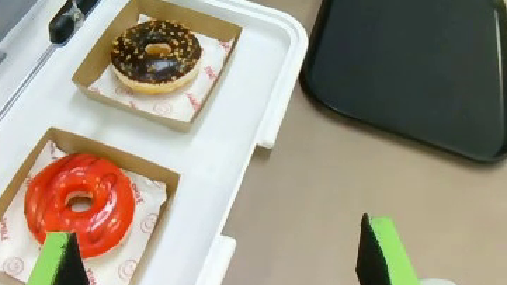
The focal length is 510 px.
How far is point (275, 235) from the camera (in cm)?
42.7
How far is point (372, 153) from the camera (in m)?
0.483
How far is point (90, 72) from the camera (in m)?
0.507
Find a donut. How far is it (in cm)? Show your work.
Location: (79, 174)
Edges: (28, 186), (131, 220)
Apparent size = √((131 − 28)² + (220 − 186)²) = 108 px
True size ≈ 9.0 cm
Depth = focal length × true size / apparent size = 510 × 9.0 / 108 = 42.5 cm
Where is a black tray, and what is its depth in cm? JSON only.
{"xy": [410, 55], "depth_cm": 57.3}
